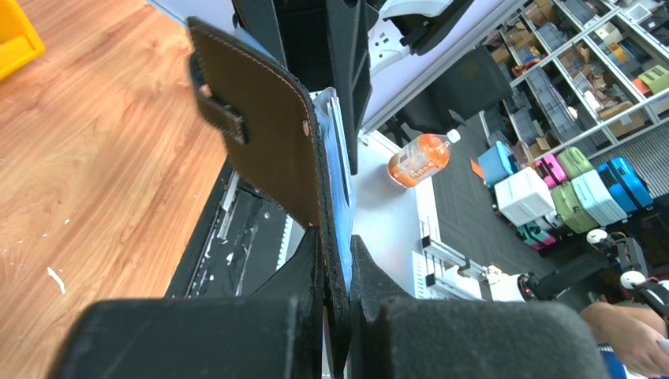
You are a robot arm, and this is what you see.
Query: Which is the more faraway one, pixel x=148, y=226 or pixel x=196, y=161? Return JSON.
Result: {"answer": "pixel x=196, y=161"}
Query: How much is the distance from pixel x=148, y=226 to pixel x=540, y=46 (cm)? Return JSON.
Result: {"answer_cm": 598.5}
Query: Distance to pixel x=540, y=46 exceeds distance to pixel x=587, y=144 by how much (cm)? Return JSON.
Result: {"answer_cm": 97.5}
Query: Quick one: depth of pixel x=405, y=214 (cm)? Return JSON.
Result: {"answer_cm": 90.3}
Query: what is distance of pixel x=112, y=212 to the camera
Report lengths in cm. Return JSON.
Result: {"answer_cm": 44.0}
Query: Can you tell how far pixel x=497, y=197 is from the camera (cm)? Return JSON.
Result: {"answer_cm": 377.9}
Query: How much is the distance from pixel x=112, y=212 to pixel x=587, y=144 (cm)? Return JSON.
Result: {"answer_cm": 487.1}
